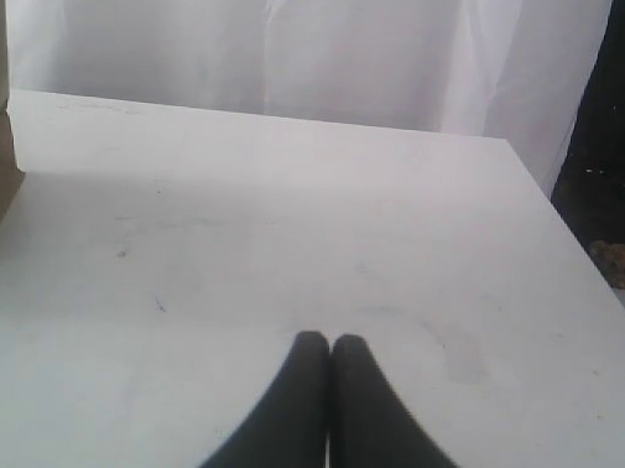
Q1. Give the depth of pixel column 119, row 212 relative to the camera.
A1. 511 millimeters.

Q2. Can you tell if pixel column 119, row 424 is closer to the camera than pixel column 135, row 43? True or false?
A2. True.

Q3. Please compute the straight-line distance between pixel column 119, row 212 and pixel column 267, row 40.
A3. 344 millimeters.

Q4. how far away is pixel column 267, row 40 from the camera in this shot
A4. 752 millimeters.

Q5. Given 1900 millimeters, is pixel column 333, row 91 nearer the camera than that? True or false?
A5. True.

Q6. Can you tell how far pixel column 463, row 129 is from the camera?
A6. 795 millimeters.

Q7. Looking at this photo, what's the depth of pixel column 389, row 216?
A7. 545 millimeters.

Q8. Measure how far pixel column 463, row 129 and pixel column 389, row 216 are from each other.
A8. 306 millimeters.

